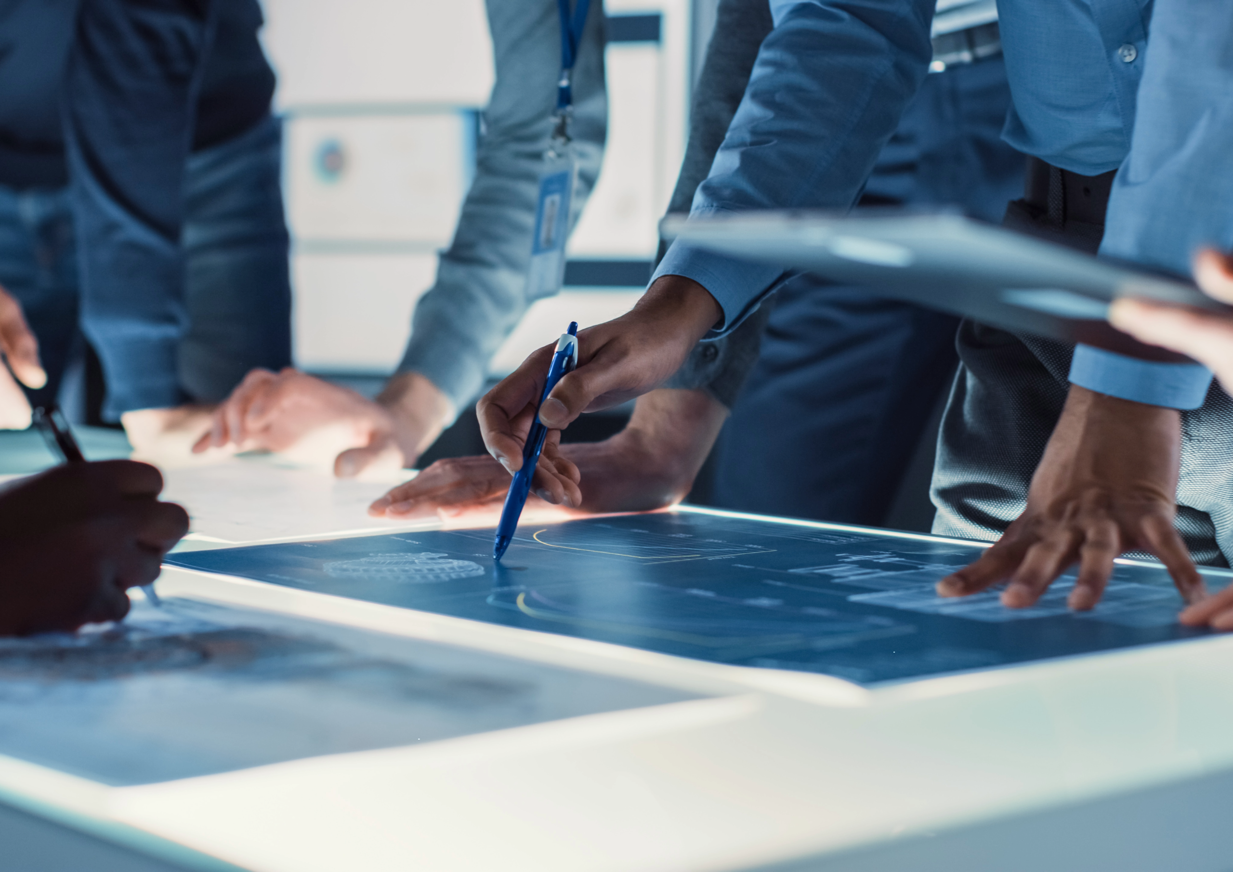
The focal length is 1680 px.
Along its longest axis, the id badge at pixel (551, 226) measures 11.9 centimetres.
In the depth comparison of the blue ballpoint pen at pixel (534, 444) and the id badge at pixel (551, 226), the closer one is the blue ballpoint pen.
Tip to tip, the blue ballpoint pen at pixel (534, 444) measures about 14.3 centimetres.
